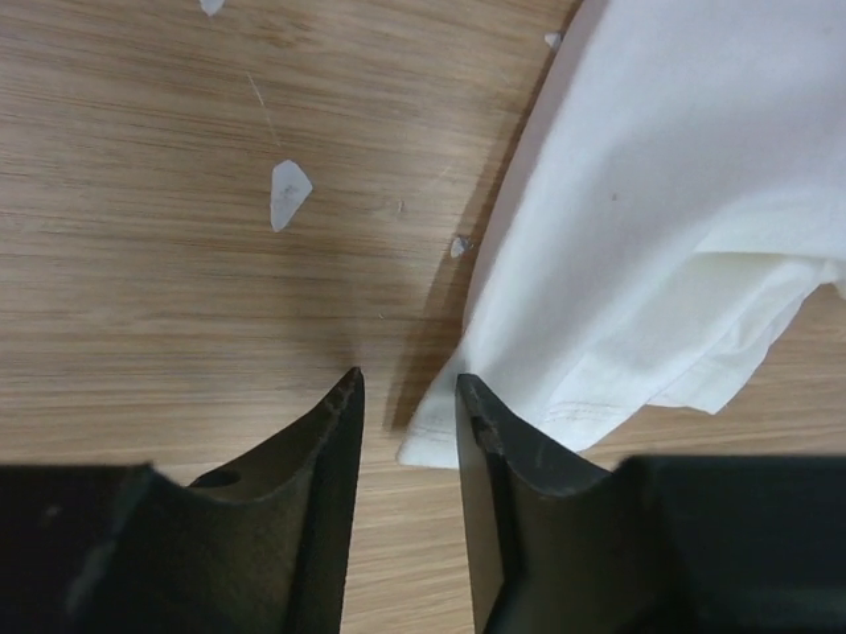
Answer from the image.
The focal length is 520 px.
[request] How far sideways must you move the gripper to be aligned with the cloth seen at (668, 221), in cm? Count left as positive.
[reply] -7
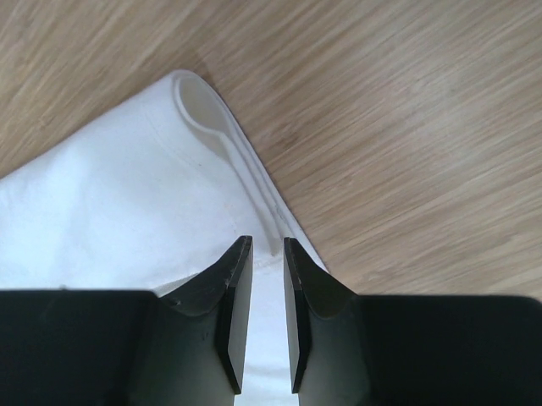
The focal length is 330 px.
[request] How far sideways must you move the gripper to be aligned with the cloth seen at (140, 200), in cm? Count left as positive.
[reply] 6
